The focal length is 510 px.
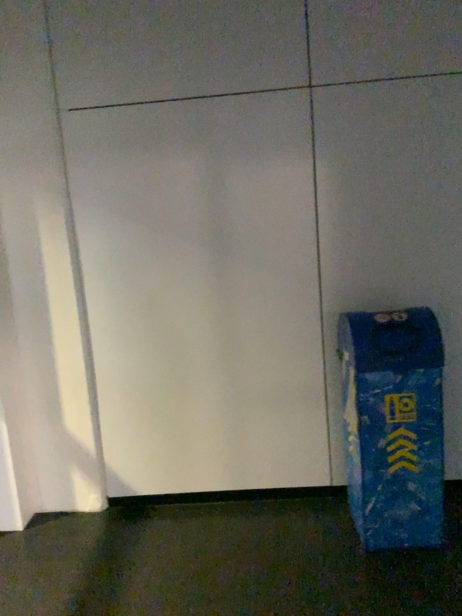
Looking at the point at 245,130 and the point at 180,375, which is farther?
the point at 180,375

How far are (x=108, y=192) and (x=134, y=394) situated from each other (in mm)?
1080

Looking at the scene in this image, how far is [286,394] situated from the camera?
274 centimetres

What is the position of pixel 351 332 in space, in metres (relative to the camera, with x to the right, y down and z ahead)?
(0.55, 0.14, 2.30)

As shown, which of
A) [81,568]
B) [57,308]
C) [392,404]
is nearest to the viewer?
[392,404]

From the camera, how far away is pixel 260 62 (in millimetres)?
2477

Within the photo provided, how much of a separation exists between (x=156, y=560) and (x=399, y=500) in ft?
3.75

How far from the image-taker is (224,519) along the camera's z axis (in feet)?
8.93

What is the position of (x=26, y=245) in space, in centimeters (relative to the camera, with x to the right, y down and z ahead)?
(-105, -29, 265)

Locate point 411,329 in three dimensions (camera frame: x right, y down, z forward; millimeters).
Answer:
(781, 122, 2197)

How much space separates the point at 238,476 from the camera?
2820 mm

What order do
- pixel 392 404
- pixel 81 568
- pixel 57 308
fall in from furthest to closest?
pixel 57 308 → pixel 81 568 → pixel 392 404

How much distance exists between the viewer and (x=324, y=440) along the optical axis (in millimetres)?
2764

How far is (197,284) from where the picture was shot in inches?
105

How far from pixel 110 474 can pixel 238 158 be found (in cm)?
184

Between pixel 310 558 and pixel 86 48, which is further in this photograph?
pixel 86 48

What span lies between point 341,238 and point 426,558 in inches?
59.9

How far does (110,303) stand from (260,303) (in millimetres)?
788

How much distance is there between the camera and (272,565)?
7.46 feet

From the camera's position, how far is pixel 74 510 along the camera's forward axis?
2855mm

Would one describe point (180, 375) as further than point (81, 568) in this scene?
Yes

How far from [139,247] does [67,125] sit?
702mm

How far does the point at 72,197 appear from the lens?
8.56ft
